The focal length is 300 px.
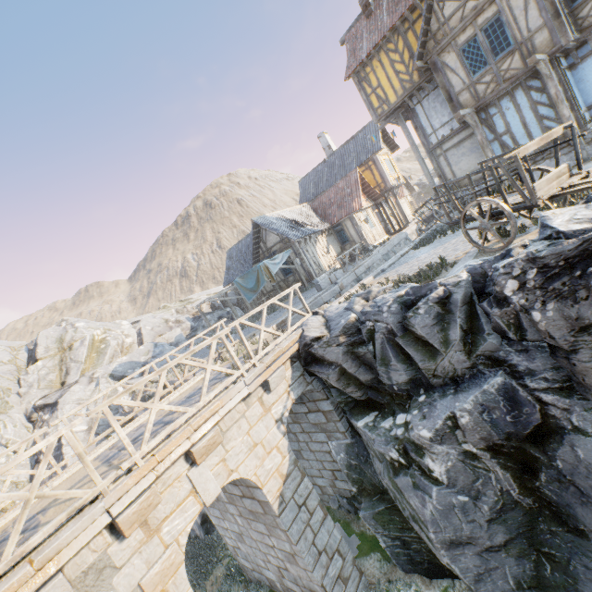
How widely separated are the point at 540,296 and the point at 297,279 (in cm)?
1797

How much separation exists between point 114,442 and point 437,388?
7981 mm

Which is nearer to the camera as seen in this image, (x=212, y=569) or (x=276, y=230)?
(x=212, y=569)

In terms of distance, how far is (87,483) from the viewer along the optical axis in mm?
5652

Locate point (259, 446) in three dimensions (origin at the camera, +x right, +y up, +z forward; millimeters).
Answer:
(-817, -3360, 6617)

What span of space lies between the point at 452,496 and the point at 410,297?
3.93 metres

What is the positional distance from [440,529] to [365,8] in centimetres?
2352

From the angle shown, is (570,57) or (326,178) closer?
(570,57)

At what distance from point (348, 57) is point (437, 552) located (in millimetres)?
22833

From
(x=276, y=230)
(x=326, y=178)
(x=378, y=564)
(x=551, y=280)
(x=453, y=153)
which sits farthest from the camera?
(x=326, y=178)

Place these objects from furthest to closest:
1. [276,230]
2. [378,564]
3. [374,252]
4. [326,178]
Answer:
[326,178] > [276,230] > [374,252] > [378,564]

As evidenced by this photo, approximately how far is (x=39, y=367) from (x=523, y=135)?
31.6 meters

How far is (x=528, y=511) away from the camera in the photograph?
17.7 ft

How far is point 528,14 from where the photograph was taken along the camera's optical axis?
34.8ft

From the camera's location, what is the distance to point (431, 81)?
15.4 metres

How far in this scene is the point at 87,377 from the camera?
2011cm

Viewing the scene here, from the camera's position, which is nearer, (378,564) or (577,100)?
(378,564)

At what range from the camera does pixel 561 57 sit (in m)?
11.4

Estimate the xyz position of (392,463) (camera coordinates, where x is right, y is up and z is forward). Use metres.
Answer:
(2.22, -3.86, 6.80)

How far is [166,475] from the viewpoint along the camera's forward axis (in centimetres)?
521

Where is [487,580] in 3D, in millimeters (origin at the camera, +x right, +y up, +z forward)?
(3751, -5559, 5785)

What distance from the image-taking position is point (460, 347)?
5.51 metres

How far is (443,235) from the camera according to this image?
38.2 ft
